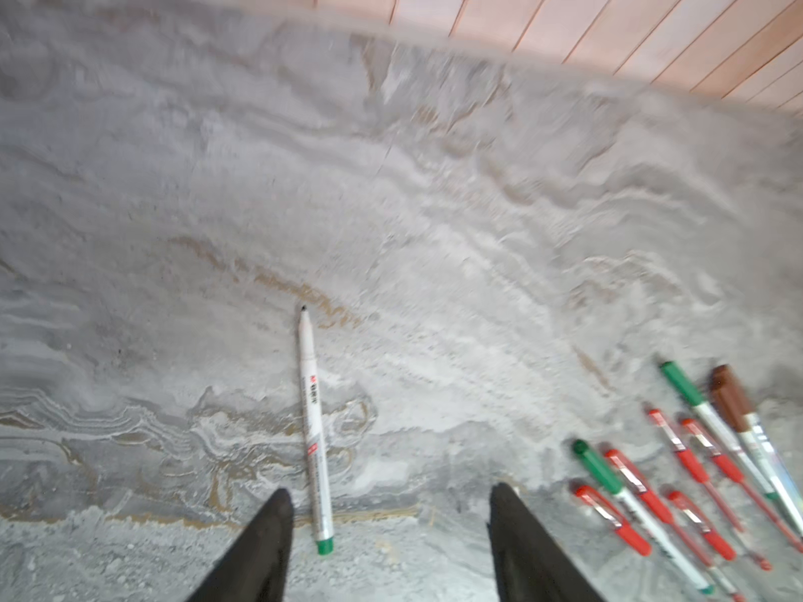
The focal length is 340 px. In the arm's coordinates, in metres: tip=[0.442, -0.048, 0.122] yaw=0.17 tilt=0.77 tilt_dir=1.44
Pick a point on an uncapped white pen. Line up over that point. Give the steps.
Uncapped white pen: at (312, 417)
Where the gripper would land: (332, 452)
Gap right in the image ≈ -0.014 m
Gap up in the image ≈ 0.021 m
Image right, in the arm's axes = (cos(yaw), sin(yaw)) = (cos(0.17), sin(0.17)) = (0.986, 0.169)
Image up, in the arm's axes = (-sin(yaw), cos(yaw)) = (-0.169, 0.986)
Move = gap right × image right + gap up × image up = -0.014 × (0.986, 0.169) + 0.021 × (-0.169, 0.986) = (-0.017, 0.018) m
New position = tip + move = (0.442, -0.048) + (-0.017, 0.018) = (0.425, -0.030) m
Distance to move = √((-0.017)² + 0.018²) = 0.025 m
Lined up already (within 0.02 m)? 0.025 ≥ 0.02, so no
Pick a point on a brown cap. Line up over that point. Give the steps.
Brown cap: at (729, 397)
Where the gripper would land: (332, 452)
Gap right in the image ≈ 0.348 m
Gap up in the image ≈ 0.032 m
Image right, in the arm's axes = (cos(yaw), sin(yaw)) = (cos(0.17), sin(0.17)) = (0.986, 0.169)
Image up, in the arm's axes = (-sin(yaw), cos(yaw)) = (-0.169, 0.986)
Move = gap right × image right + gap up × image up = 0.348 × (0.986, 0.169) + 0.032 × (-0.169, 0.986) = (0.338, 0.090) m
New position = tip + move = (0.442, -0.048) + (0.338, 0.090) = (0.780, 0.042) m
Distance to move = √(0.338² + 0.090²) = 0.350 m
Lined up already (within 0.02 m)? 0.350 ≥ 0.02, so no
